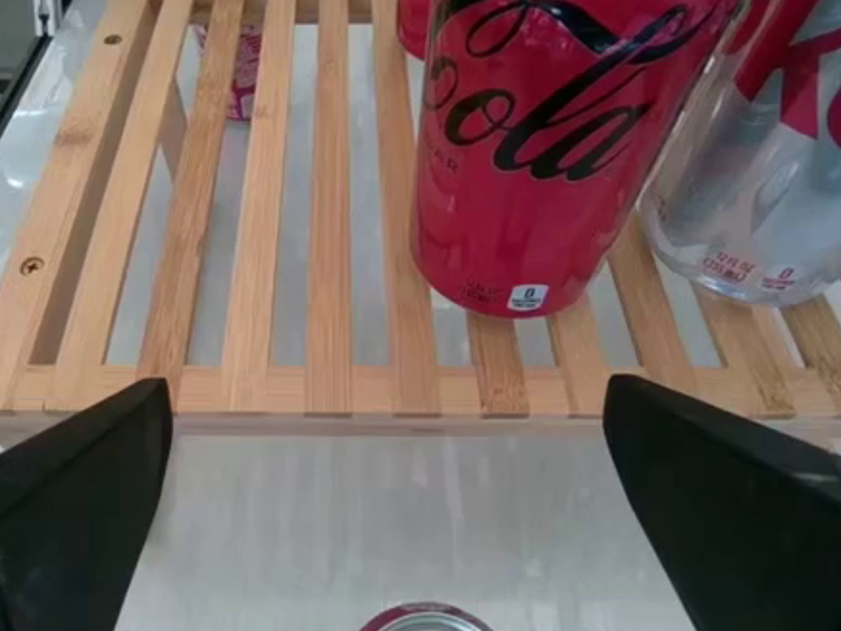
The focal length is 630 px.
- the red canned beverage at pixel (408, 16) side relative to gripper (left/right): right
- fingertips to the red can at pixel (568, 45) along approach axis: 0.038 m
- TCP correction for the red can at pixel (568, 45): 0.036 m right; 0.062 m up
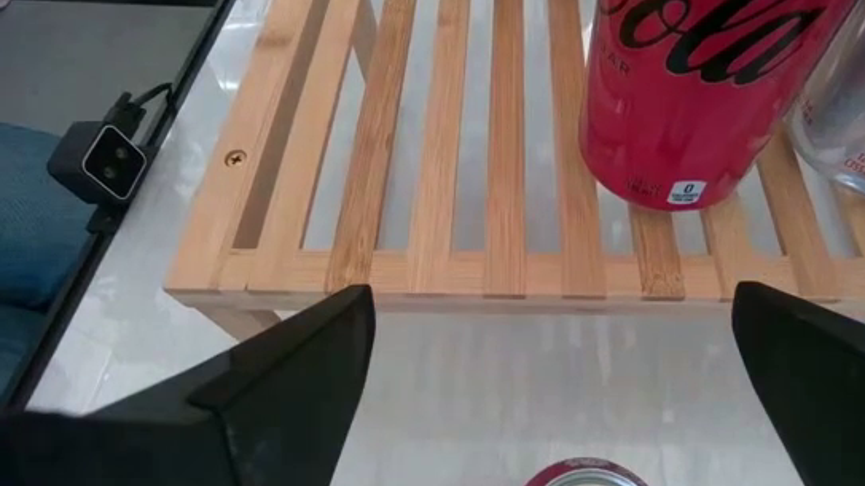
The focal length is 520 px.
- the red can at pixel (720, 15) side relative to gripper (left/right): right
- fingertips to the red can at pixel (720, 15) along approach axis: 0.030 m
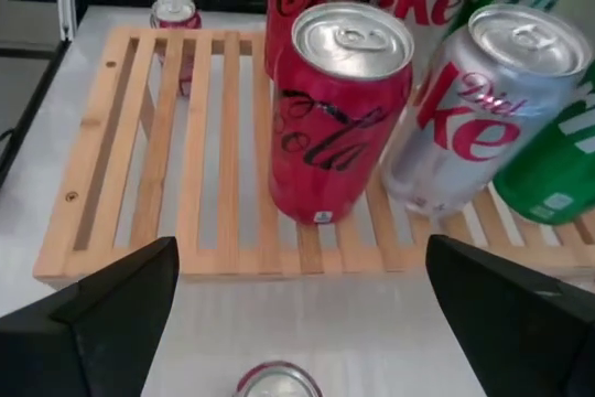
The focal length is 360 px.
- the red canned beverage at pixel (344, 65) side relative to gripper (left/right): right
- fingertips to the silver-and-red can at pixel (276, 379) along approach axis: 0.082 m
